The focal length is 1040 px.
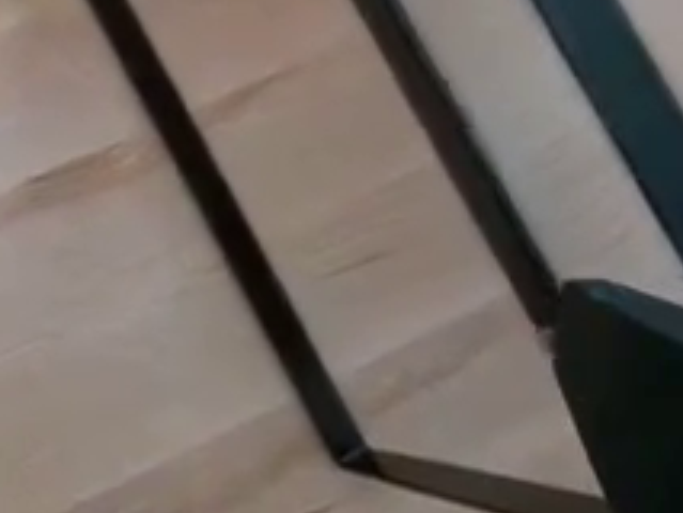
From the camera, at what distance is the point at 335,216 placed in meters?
0.316

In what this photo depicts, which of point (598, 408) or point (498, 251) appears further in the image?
point (498, 251)

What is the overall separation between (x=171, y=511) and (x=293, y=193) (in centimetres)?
9.7

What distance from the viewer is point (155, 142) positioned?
30.0 cm

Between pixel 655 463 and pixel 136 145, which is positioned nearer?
pixel 655 463

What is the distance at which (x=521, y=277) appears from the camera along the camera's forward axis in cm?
17.1

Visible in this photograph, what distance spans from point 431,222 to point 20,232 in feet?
0.400

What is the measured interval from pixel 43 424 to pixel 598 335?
209mm

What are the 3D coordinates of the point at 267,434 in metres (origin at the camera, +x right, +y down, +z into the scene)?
(-0.022, 0.050, 0.304)

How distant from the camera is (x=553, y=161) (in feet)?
0.539

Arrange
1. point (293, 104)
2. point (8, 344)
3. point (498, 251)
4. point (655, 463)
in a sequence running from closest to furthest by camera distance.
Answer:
1. point (655, 463)
2. point (498, 251)
3. point (8, 344)
4. point (293, 104)

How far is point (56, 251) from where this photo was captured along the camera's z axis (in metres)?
0.288

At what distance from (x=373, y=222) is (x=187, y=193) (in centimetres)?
5.6

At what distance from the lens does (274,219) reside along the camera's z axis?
0.310 metres

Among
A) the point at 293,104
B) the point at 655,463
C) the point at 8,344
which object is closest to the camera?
the point at 655,463

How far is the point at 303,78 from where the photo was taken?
12.46 inches

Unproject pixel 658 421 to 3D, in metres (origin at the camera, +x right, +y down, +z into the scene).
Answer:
(0.026, 0.014, 0.099)

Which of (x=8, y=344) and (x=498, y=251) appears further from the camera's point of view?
(x=8, y=344)

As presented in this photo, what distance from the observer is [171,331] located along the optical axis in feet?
0.975

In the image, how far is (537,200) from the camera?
0.167 metres

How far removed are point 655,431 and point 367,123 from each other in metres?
0.230

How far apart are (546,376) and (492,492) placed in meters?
0.101

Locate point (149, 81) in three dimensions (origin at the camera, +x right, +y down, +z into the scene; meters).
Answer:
(-0.056, -0.051, 0.301)
